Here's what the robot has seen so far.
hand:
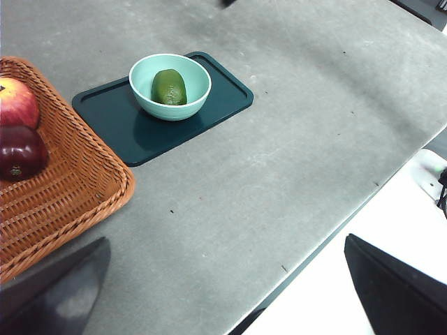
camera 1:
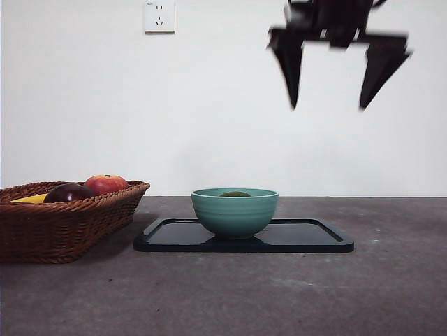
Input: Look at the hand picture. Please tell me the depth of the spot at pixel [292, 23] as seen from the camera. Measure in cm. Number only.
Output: 75.3
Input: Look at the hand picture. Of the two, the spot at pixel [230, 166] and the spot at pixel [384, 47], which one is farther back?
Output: spot at pixel [384, 47]
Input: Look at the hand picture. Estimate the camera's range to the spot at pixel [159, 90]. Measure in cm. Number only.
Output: 48.2
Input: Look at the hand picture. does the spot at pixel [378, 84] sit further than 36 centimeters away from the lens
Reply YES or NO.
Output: YES
